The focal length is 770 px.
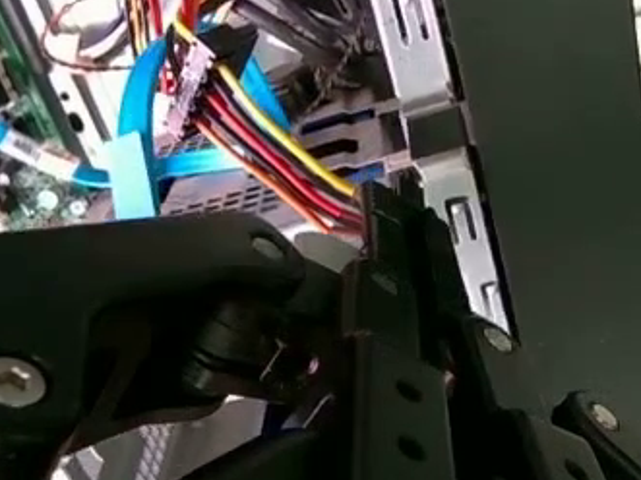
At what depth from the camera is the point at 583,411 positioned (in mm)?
116

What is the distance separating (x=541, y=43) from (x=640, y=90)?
0.078 ft

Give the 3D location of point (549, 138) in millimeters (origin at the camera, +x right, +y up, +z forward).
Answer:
(49, 21, 164)

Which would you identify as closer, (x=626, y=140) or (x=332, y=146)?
(x=626, y=140)

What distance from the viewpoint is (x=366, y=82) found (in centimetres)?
29.4

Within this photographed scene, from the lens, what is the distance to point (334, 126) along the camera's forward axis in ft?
0.91

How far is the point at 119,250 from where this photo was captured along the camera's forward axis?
9.7 centimetres

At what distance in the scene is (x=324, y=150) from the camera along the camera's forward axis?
0.26 meters

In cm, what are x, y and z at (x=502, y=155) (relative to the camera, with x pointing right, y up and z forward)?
(3.9, 1.8, 16.6)

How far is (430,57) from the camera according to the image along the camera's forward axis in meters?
0.16

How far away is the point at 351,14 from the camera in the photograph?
0.820 feet

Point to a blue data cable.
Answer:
(134, 144)

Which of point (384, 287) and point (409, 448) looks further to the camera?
point (384, 287)

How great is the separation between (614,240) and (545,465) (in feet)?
0.32

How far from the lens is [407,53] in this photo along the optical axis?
0.531 ft

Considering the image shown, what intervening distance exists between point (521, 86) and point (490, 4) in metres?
0.02

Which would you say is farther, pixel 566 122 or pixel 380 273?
pixel 566 122

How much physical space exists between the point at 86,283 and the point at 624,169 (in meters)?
0.12
